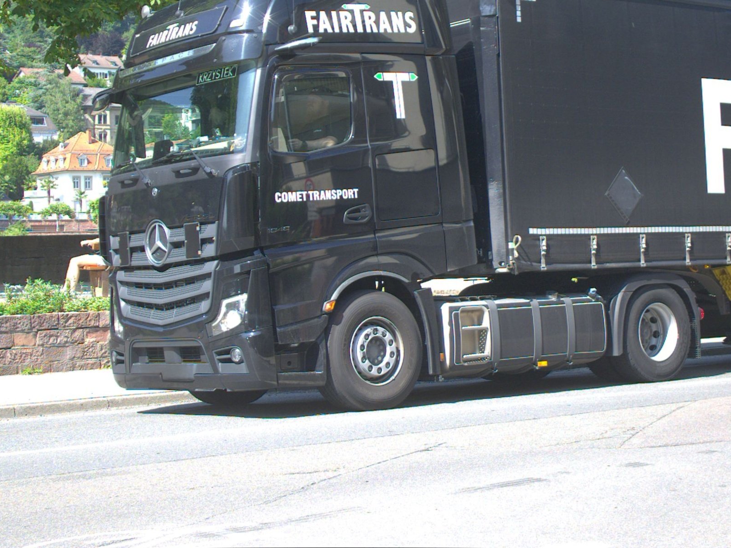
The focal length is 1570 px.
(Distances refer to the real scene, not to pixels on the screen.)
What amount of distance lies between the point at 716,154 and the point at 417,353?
443 centimetres

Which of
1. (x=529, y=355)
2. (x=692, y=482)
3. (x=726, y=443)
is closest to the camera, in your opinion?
(x=692, y=482)

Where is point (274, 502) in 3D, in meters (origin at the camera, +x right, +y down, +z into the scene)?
(-0.52, 1.30, 8.92)

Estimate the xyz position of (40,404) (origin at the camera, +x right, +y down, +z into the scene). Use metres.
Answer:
(-3.11, 1.24, 14.94)

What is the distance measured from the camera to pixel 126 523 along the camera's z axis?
328 inches

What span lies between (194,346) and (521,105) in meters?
3.80

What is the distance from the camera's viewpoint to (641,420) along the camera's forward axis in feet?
40.8

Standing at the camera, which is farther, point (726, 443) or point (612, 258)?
point (612, 258)

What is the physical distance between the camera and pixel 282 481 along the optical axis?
965 cm

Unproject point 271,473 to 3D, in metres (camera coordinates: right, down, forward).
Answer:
(-0.59, 1.25, 9.84)

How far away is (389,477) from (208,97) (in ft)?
20.6

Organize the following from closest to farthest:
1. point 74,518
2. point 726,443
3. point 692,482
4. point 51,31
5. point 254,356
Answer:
1. point 74,518
2. point 692,482
3. point 726,443
4. point 254,356
5. point 51,31

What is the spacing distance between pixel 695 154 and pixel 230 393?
17.3ft

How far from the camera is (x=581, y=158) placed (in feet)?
49.2

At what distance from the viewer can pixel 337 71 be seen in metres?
13.4

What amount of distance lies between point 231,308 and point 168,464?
3.25 meters

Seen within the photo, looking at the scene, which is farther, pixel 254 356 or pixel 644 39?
pixel 644 39

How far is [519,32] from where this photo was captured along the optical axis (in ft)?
48.4

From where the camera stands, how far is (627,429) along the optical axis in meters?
11.8

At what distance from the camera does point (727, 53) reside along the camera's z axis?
16342mm

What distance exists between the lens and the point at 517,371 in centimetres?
1453

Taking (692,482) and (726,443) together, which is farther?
(726,443)

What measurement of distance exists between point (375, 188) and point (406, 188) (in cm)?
32
